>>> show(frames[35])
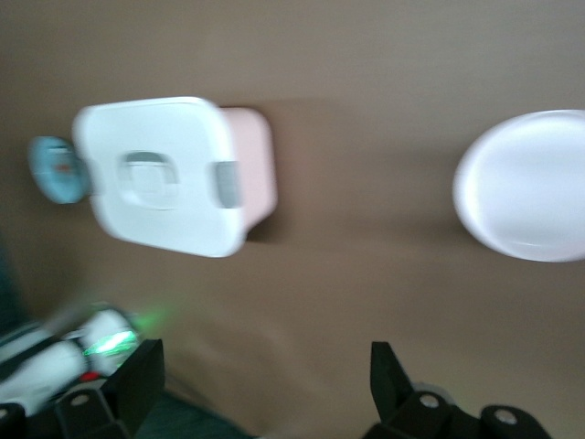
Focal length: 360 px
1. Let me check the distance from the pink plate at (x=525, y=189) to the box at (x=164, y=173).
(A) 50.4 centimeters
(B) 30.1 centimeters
(A) 50.4 centimeters
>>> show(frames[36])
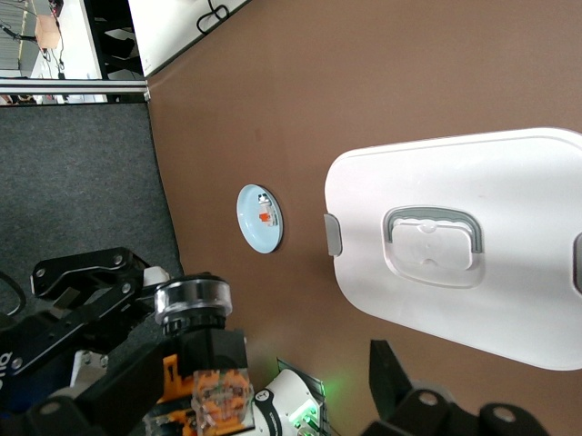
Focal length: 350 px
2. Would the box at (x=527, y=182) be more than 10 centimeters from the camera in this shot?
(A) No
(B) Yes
(B) Yes
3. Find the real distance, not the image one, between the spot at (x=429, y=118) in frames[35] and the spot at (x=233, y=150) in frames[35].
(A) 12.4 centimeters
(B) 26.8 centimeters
(B) 26.8 centimeters
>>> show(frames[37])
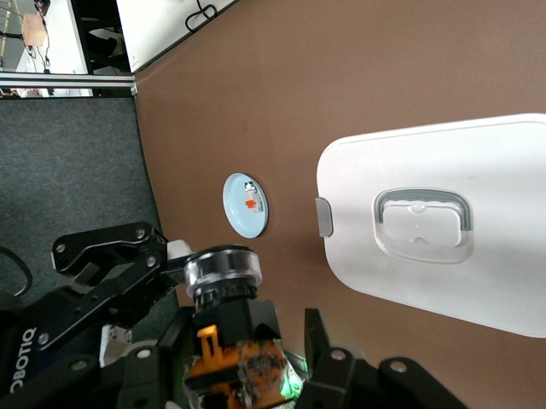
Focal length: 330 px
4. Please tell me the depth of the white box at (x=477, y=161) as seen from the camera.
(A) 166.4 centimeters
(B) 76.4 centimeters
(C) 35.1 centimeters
(C) 35.1 centimeters
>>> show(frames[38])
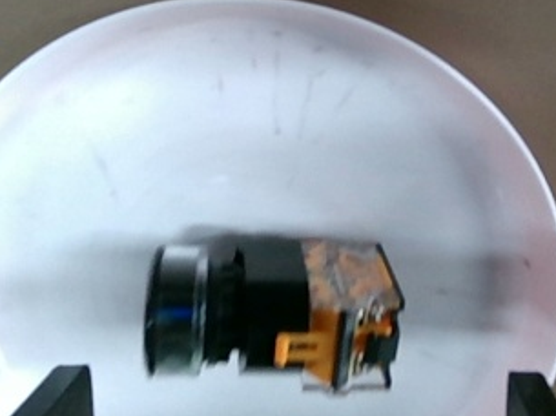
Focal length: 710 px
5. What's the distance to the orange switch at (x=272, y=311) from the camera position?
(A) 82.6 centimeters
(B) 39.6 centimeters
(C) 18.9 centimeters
(C) 18.9 centimeters
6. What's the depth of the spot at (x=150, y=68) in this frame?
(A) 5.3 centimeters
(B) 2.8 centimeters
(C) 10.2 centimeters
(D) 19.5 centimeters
(D) 19.5 centimeters
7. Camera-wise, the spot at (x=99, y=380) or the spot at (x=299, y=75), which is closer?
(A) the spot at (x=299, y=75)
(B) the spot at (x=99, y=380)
(A) the spot at (x=299, y=75)
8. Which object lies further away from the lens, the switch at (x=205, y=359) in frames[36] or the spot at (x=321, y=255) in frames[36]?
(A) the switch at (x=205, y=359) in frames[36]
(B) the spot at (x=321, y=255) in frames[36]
(B) the spot at (x=321, y=255) in frames[36]
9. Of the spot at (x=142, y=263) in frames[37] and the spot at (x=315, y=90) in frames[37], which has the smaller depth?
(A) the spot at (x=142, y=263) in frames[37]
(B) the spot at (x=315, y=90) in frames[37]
(A) the spot at (x=142, y=263) in frames[37]
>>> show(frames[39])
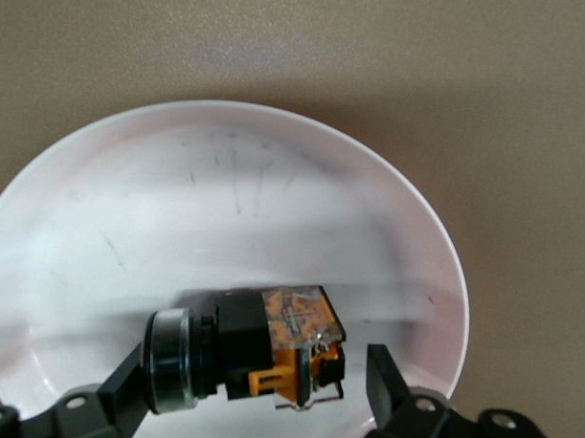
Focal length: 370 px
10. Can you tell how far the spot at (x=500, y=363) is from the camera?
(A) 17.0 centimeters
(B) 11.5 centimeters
(A) 17.0 centimeters
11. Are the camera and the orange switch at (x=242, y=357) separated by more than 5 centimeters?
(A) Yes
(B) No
(A) Yes
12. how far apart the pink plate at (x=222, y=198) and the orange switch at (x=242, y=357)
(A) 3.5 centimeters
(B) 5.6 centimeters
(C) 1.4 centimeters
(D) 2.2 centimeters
(B) 5.6 centimeters
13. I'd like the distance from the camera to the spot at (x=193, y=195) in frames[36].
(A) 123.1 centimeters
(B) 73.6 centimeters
(A) 123.1 centimeters
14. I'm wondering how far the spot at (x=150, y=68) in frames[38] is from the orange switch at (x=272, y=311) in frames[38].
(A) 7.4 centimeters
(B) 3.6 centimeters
(A) 7.4 centimeters
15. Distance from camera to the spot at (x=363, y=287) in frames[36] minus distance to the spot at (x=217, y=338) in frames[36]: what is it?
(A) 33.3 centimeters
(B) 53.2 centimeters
(A) 33.3 centimeters
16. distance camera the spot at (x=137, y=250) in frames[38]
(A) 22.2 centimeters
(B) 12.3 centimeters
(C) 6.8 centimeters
(A) 22.2 centimeters
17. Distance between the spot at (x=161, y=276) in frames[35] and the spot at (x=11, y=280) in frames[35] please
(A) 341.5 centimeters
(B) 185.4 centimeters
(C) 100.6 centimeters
(C) 100.6 centimeters
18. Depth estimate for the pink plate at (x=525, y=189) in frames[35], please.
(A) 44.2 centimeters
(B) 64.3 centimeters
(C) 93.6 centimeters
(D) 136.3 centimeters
(A) 44.2 centimeters
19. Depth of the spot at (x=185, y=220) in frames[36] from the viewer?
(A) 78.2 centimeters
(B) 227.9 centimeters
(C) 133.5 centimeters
(C) 133.5 centimeters
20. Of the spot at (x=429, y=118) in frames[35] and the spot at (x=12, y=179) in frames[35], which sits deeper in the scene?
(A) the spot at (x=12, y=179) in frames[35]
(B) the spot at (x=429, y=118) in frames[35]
(A) the spot at (x=12, y=179) in frames[35]
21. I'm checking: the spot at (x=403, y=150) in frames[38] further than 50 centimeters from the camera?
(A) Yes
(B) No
(B) No
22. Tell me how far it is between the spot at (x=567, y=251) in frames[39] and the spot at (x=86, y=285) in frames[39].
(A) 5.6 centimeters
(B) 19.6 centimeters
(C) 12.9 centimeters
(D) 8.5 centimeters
(B) 19.6 centimeters
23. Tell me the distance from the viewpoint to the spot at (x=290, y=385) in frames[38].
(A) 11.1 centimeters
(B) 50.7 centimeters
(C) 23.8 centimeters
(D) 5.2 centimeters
(C) 23.8 centimeters
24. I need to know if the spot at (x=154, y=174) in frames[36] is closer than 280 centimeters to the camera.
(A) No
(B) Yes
(B) Yes
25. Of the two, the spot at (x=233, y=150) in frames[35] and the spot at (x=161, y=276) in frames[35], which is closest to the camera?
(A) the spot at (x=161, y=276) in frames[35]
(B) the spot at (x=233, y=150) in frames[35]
(B) the spot at (x=233, y=150) in frames[35]
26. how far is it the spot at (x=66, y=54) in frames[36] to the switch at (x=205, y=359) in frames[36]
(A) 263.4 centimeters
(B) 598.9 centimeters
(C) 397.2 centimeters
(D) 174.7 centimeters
(A) 263.4 centimeters
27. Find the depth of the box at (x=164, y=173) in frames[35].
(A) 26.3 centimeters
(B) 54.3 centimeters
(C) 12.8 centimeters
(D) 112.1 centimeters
(B) 54.3 centimeters
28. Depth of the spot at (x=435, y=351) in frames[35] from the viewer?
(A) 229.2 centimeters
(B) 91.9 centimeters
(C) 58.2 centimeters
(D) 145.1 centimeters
(C) 58.2 centimeters
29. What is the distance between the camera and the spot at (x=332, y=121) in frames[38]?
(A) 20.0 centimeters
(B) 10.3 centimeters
(A) 20.0 centimeters
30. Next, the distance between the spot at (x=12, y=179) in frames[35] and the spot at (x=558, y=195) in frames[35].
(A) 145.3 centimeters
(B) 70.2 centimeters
(A) 145.3 centimeters
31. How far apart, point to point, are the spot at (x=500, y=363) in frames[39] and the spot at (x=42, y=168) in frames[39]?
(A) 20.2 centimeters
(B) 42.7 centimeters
(A) 20.2 centimeters
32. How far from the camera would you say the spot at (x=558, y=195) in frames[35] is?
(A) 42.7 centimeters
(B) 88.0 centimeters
(A) 42.7 centimeters
